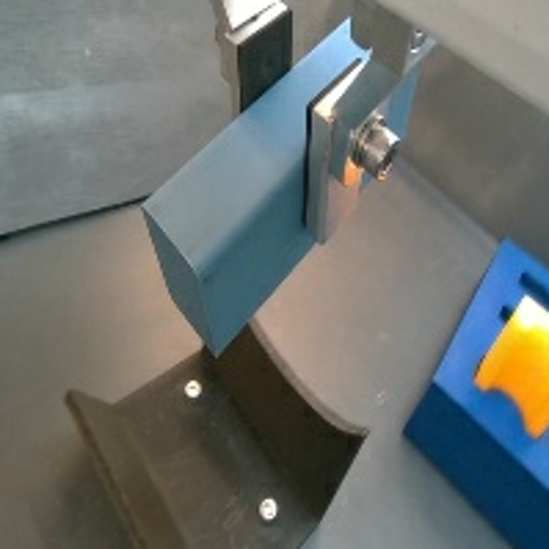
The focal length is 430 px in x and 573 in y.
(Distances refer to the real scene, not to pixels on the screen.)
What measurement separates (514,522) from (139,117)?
0.391m

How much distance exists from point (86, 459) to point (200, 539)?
0.247 ft

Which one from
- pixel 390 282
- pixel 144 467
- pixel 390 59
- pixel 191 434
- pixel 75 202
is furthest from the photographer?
pixel 390 282

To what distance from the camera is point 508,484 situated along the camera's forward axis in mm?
288

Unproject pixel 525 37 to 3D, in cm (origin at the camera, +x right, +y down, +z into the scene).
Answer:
(3.5, -2.5, 5.9)

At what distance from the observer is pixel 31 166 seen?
33.8cm

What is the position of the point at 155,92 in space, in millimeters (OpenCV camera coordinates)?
(-115, -133, 415)

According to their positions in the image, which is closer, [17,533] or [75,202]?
[17,533]

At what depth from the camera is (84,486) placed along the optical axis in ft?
0.793

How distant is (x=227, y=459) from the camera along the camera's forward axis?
0.269 m

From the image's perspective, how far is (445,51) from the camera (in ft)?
1.891

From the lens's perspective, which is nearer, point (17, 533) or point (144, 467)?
point (17, 533)

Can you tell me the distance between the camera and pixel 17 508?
8.89 inches

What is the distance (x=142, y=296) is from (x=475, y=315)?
27.3 cm

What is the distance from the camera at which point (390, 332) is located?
1.303 feet

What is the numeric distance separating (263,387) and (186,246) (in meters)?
0.163

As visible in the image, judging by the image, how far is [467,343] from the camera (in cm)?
33.5

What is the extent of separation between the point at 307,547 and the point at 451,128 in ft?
1.556

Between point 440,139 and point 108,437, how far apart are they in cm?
51.9

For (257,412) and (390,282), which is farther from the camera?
(390,282)

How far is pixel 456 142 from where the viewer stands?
577 mm

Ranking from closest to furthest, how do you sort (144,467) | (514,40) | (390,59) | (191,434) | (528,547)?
(514,40) < (390,59) < (144,467) < (191,434) < (528,547)

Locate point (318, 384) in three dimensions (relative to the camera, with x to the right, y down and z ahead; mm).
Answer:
(34, 64, 335)
